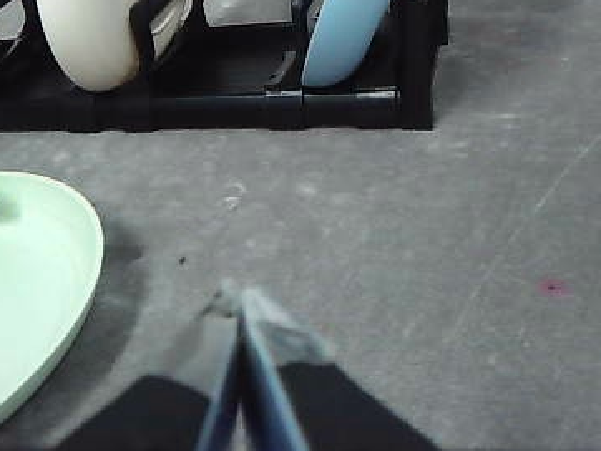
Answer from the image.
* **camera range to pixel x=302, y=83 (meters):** 0.410
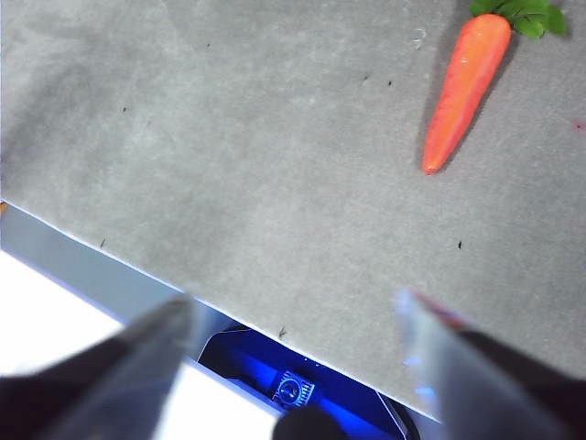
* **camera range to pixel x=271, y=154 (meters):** 0.404
